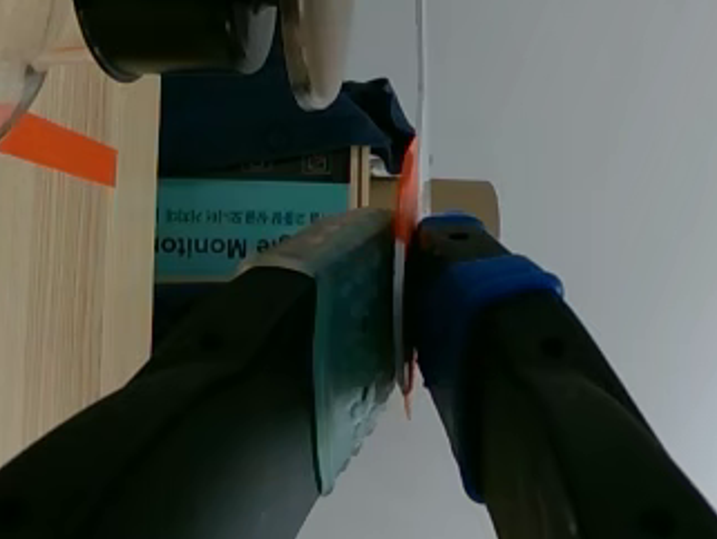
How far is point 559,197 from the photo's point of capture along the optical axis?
1.136m

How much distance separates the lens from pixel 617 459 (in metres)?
0.073

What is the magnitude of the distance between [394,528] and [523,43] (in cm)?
107.3

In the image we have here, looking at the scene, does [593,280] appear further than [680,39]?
Yes

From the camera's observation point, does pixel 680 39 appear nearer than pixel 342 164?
No

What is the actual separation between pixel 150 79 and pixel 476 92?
0.610 metres

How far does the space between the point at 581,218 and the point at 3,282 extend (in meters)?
0.908

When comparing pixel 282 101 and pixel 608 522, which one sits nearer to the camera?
pixel 608 522

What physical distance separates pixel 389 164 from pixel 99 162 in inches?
9.44

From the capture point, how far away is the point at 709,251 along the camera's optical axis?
3.802 ft

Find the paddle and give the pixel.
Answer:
(418, 25)

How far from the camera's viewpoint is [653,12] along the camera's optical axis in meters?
0.954

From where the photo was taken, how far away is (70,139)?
0.414 metres

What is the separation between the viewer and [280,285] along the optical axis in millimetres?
101

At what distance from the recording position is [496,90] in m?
1.047

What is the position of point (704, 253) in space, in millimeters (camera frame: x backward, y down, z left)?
(-1163, -20, -480)

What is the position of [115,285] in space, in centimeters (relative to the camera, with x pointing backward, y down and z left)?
(-47.0, 0.7, 12.2)

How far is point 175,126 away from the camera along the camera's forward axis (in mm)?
570
